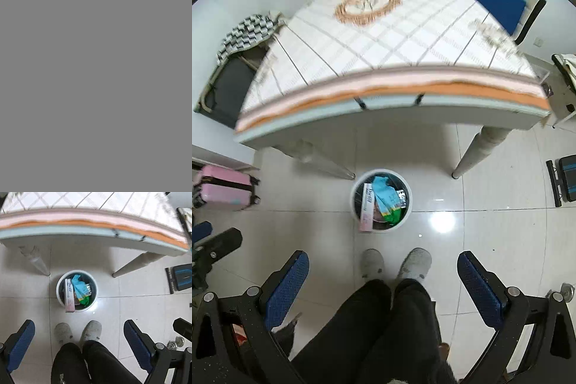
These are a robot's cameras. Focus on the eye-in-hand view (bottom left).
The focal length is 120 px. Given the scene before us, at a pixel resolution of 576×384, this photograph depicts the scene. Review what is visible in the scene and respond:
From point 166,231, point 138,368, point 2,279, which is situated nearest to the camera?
point 166,231

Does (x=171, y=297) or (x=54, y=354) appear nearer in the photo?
(x=54, y=354)

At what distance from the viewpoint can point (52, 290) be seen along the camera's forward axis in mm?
886

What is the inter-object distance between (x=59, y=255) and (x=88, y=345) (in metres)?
0.715

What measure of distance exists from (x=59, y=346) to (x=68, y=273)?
56.8 centimetres

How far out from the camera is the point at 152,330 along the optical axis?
1072 mm

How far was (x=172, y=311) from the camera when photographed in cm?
117.1

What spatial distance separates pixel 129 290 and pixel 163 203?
2.545 feet

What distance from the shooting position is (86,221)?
0.266m

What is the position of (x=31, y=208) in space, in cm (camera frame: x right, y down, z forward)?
(-16.1, -20.9, 23.7)

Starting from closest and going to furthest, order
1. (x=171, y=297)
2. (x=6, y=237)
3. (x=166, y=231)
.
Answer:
(x=6, y=237), (x=166, y=231), (x=171, y=297)

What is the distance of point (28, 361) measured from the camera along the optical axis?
76.2cm

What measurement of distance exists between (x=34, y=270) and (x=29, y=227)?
711mm

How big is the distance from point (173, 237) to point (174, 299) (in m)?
1.103

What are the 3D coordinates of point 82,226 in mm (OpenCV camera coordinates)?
(-28, -146, 264)

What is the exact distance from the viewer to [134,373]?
38.60 inches

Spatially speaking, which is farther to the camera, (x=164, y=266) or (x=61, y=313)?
(x=164, y=266)

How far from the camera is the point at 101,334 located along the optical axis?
937mm

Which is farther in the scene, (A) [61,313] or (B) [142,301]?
(B) [142,301]

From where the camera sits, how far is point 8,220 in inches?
8.66

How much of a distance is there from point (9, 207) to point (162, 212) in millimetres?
510

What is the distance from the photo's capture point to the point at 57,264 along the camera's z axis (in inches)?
36.16

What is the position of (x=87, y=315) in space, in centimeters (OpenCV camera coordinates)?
(-6.0, 20.9, 93.0)
